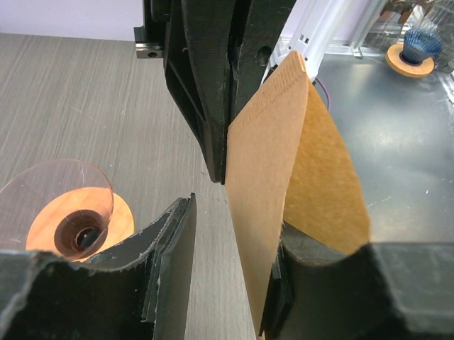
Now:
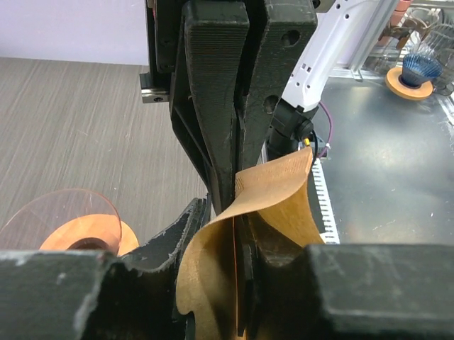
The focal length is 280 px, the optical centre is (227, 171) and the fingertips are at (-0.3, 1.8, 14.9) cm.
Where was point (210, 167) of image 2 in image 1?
[203, 122]
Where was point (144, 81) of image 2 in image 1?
[138, 35]
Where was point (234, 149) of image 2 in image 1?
[227, 101]
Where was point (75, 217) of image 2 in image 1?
[70, 190]
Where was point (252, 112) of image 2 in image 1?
[246, 63]
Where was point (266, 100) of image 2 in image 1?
[259, 51]
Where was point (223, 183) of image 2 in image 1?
[216, 135]
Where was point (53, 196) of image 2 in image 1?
[46, 168]
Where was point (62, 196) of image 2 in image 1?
[55, 169]
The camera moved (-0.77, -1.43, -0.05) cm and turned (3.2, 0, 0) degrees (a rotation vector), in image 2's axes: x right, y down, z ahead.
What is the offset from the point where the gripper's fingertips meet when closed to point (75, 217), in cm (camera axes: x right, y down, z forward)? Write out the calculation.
Match in image 1: (70, 190)
Lens distortion: small, but the point shifts too little to triangulate reliably
Depth ≈ 33.4 cm
Right of the camera ≈ -18.4 cm
Down from the camera ≈ 5.6 cm
From the fingertips = (right, down, depth) - fingertips = (-18.4, 5.6, 33.4) - (-0.3, 1.8, 14.9) = (-18.1, 3.8, 18.5) cm
Would the fingertips close on that exact spot? no
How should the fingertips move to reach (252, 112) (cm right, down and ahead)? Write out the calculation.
Match in image 1: (246, 63)
Lens distortion: small
Corrected for the turn = (246, 63) rotated by (-3.2, 0, 0) degrees = (246, 81)
Parallax in y = 81 - 112 = -31 px
Pixels from centre = 81 - 171 = -90 px
Depth = (focal length * move down - pixels from centre * move ahead) / parallax = (280 * (-1.43) - (-90) * (-0.05)) / (-31) = (-400.4 - 4.5) / (-31) = -404.9 / (-31) = 13.1 cm
Right of the camera = (x - centre x) * depth / focal length = (252 - 227) * 13.1 / 280 = 1.2 cm
Down from the camera = (y - centre y) * depth / focal length = (112 - 171) * 13.1 / 280 = -2.8 cm
From the fingertips = (right, down, depth) - fingertips = (1.2, -2.8, 13.1) - (-0.3, 1.8, 14.9) = (1.5, -4.6, -1.8) cm
Would the fingertips close on that exact spot? no
